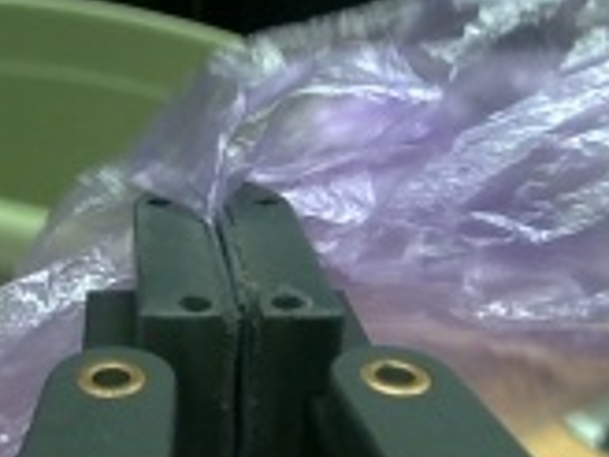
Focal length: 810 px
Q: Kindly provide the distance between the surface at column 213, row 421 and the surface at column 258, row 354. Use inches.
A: 0.3 inches
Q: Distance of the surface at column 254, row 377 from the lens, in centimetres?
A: 8.0 centimetres
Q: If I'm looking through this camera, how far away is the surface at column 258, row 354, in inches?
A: 3.1 inches
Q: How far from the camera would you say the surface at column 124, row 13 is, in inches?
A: 13.1 inches
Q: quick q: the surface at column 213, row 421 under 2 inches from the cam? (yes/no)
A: no
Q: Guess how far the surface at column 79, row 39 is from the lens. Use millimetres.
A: 330 millimetres
